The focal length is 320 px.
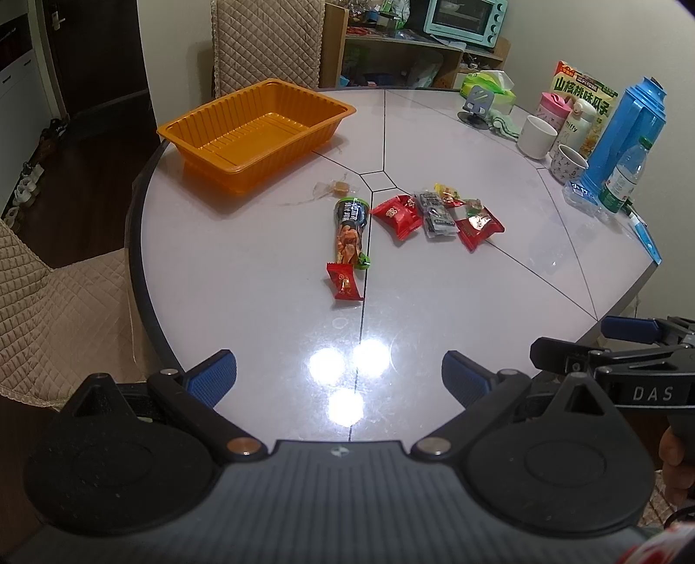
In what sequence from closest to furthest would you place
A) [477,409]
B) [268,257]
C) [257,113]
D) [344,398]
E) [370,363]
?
[477,409]
[344,398]
[370,363]
[268,257]
[257,113]

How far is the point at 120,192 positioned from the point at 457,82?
5.993 feet

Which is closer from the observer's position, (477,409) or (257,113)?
(477,409)

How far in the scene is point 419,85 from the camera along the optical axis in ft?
4.469

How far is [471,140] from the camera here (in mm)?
637

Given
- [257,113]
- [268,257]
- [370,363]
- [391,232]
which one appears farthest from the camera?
[257,113]

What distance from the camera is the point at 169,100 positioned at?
121.1 cm

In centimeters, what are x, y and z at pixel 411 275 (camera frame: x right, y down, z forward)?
(8.9, 0.2, 39.5)

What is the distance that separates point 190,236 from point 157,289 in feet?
0.284

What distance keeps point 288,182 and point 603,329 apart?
0.442 m

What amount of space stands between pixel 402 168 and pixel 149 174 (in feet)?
1.415

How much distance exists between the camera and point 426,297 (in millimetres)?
378

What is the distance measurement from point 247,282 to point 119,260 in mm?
603

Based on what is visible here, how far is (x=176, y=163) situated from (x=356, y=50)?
1.319 metres

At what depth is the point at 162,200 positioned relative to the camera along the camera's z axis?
426 mm

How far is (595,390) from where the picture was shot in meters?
0.069

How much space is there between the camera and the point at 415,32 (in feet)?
3.727

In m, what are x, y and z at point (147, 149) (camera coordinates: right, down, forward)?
(-1.213, -0.790, 1.682)

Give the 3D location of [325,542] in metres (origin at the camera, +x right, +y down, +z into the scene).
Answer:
(-0.002, 0.040, 0.036)

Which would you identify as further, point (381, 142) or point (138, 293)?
point (381, 142)

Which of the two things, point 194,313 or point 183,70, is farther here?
point 183,70

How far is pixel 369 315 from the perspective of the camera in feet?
1.167

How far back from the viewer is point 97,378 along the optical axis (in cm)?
7.7
